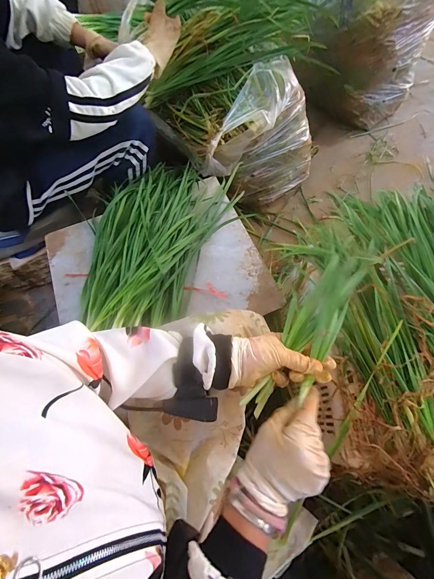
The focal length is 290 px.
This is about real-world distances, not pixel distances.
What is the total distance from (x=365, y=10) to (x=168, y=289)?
106.2 centimetres

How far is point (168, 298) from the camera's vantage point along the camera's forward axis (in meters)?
0.591

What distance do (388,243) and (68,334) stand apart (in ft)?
1.879

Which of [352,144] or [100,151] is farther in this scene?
[352,144]

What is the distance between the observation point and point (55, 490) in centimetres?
23.5

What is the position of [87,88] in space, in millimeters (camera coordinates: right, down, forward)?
(-246, -382, 517)

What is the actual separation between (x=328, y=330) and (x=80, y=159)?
627 millimetres

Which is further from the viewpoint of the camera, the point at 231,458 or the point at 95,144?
the point at 95,144

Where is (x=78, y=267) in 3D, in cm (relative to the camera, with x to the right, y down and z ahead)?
(-31.6, -5.3, 65.4)

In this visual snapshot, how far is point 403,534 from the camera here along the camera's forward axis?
0.648 metres

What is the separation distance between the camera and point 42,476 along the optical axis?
0.760ft

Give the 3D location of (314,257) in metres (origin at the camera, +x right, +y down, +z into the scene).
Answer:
(0.192, -0.066, 0.555)

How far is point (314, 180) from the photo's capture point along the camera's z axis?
1.063 meters

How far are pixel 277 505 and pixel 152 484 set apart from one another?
14.7cm

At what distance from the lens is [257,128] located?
68.4cm

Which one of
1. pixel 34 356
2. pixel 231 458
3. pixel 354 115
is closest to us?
pixel 34 356

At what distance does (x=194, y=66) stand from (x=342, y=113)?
0.691 metres

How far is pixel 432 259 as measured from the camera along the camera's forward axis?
524 millimetres

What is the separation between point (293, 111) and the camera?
0.738 metres

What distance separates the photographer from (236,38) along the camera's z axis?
704 mm

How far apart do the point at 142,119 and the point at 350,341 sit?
62.3cm

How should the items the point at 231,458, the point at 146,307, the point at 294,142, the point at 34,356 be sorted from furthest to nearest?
the point at 294,142 > the point at 146,307 > the point at 231,458 > the point at 34,356

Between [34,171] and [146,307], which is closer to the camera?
[146,307]
